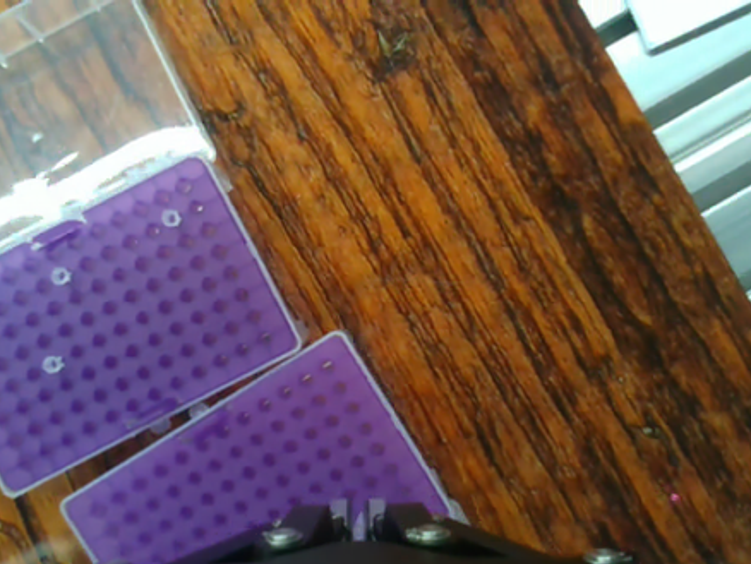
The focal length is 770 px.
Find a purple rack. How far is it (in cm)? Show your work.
Pixel: (120, 316)
Endpoints: (55, 227), (155, 422)
Span in pixels = √((155 − 55)² + (422 − 227)²) = 219 px
True span ≈ 8.2 cm
Depth = focal length × true span / span in pixels = 770 × 8.2 / 219 = 28.8 cm
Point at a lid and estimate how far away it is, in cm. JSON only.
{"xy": [36, 114], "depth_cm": 33.2}
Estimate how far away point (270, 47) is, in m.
0.33
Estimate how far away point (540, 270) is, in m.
0.34
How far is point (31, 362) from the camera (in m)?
0.29
